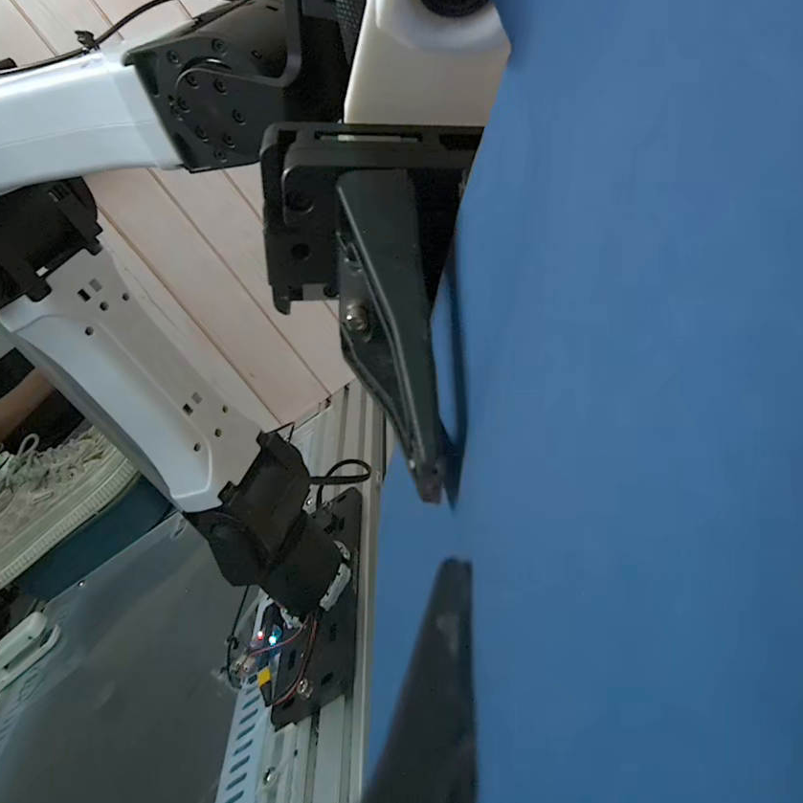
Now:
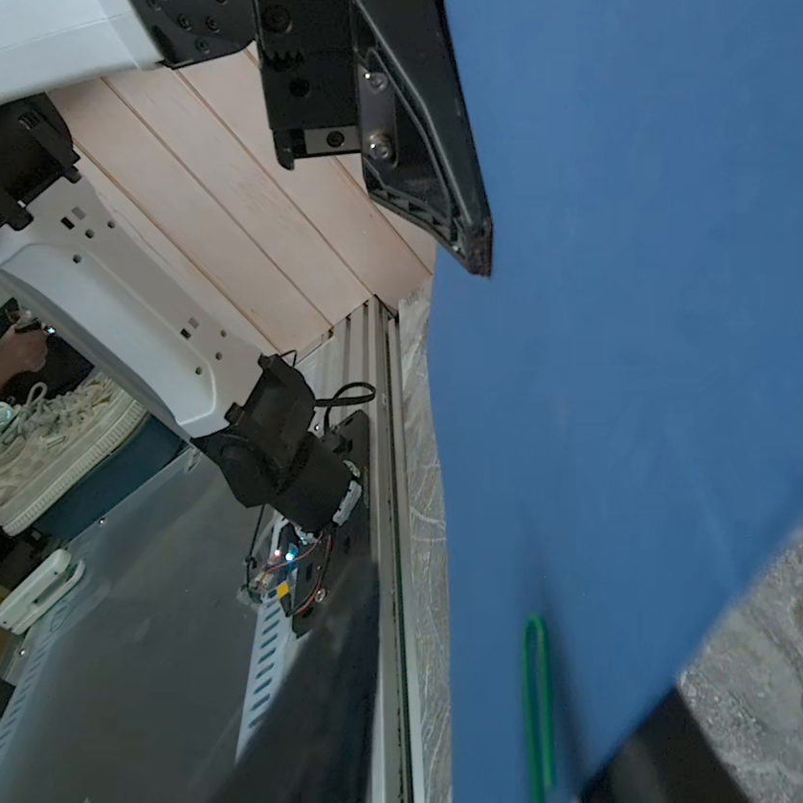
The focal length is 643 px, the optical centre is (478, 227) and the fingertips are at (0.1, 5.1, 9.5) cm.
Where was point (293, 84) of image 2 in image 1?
[295, 248]
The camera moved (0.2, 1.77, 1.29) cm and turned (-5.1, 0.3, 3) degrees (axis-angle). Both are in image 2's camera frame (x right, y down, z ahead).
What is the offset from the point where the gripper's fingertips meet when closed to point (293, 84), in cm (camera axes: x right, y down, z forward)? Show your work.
In image 1: (295, 248)
Lens distortion: small, but non-square pixels can throw off triangulation
Estimated depth ≈ 18.9 cm
Right of the camera ≈ -5.4 cm
Down from the camera ≈ -3.9 cm
From the fingertips = (right, down, depth) - fingertips = (-5.4, -3.9, 18.9) - (0.1, 5.1, 9.5) = (-5.5, -9.0, 9.4) cm
If I closed now, would that point be between the fingertips? no
